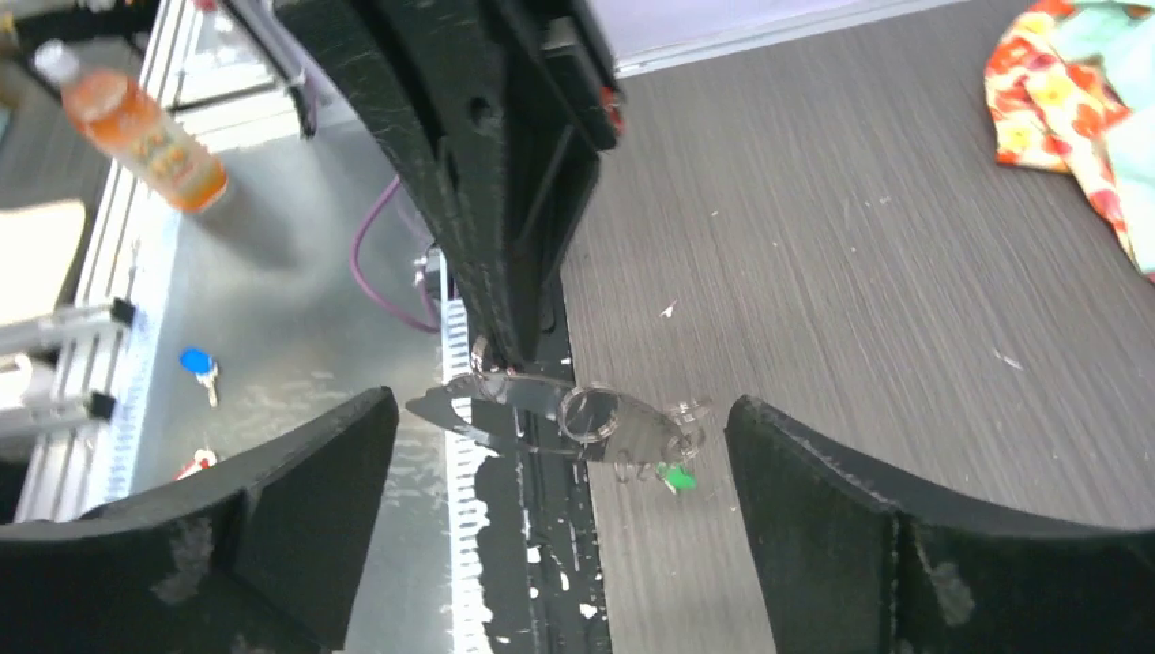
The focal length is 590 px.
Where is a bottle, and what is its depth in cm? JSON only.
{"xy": [117, 116], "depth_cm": 60.7}
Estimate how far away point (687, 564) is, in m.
0.479
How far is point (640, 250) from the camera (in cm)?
60.6
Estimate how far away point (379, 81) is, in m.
0.154
